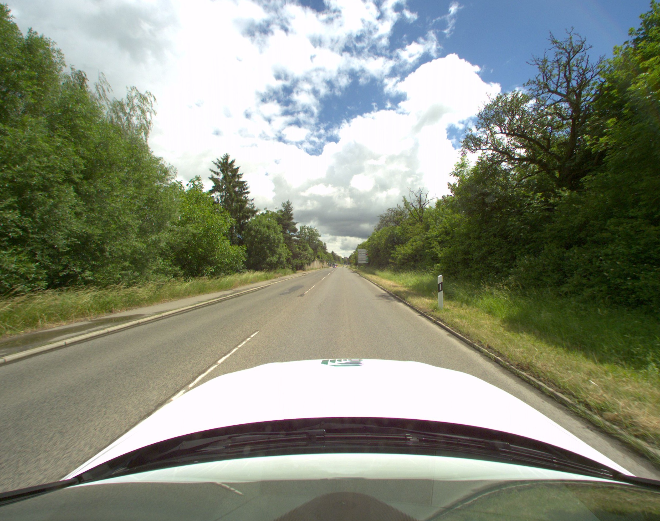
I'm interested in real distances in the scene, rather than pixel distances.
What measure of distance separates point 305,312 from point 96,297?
24.3 ft

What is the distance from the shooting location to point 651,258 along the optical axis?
537 cm

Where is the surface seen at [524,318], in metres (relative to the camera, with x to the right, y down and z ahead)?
(4.81, 1.41, 6.11)

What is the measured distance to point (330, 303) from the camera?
32.2 ft

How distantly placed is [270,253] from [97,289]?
81.6 ft

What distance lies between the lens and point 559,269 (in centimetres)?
794

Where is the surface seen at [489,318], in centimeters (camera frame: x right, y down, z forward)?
(431, 154, 672)

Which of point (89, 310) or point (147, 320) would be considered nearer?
point (147, 320)

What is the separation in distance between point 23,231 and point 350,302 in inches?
398

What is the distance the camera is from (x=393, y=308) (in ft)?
27.8

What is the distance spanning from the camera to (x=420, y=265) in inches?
878

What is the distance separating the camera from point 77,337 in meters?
6.22

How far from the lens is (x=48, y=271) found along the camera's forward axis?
820cm

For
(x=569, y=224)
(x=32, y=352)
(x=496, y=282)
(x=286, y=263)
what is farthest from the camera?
(x=286, y=263)

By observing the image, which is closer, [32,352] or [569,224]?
[32,352]

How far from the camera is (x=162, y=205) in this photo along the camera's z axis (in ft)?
40.2

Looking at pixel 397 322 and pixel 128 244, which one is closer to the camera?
pixel 397 322

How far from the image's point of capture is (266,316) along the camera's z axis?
779 centimetres

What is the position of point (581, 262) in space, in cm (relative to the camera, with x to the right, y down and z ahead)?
(726, 6, 709)

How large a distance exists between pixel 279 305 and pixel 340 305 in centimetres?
234

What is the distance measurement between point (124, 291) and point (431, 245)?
64.2 ft

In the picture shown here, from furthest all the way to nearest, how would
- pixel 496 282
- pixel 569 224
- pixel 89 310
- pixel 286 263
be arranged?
1. pixel 286 263
2. pixel 496 282
3. pixel 89 310
4. pixel 569 224

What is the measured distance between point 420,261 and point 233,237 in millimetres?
23597
